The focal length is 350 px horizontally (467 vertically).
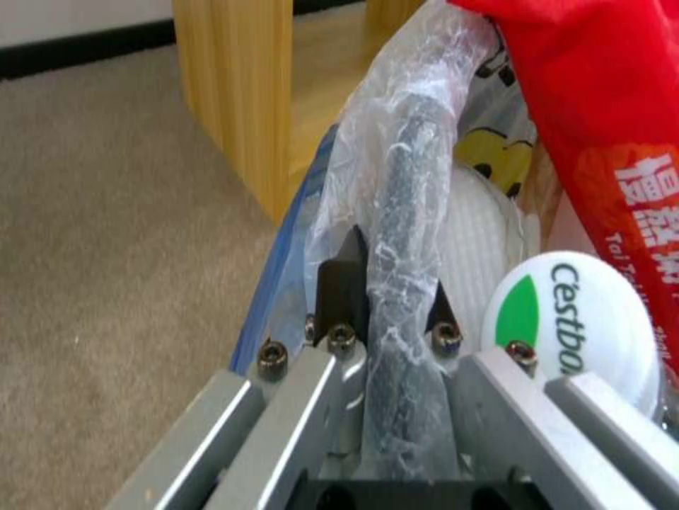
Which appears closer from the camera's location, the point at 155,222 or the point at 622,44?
the point at 622,44

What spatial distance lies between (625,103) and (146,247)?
1.977ft

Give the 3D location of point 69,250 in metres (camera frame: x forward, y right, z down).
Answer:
(0.528, -0.420, -0.004)

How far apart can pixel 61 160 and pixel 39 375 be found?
0.352 m

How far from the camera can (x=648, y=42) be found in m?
0.087

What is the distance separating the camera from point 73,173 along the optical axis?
0.618 metres

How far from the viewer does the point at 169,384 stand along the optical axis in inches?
17.24

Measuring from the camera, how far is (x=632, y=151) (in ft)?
0.326

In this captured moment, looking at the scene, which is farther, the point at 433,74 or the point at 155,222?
the point at 155,222

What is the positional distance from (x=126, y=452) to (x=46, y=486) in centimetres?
7.6

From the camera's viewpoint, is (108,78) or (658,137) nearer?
(658,137)

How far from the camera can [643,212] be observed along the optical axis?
10.8 centimetres

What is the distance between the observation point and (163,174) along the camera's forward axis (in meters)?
0.648

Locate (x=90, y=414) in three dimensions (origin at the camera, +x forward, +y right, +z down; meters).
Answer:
(0.406, -0.298, 0.144)

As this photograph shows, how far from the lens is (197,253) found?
0.558 meters

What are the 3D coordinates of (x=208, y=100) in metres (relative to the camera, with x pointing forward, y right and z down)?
(0.677, -0.260, -0.226)

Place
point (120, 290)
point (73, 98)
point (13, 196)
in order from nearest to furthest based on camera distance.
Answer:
point (120, 290) < point (13, 196) < point (73, 98)

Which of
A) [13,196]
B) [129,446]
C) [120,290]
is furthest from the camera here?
[13,196]

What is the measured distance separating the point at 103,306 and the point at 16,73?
22.57 inches

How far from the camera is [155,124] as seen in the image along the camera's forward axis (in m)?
0.730

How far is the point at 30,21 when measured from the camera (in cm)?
73.1

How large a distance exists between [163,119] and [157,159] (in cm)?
11.0
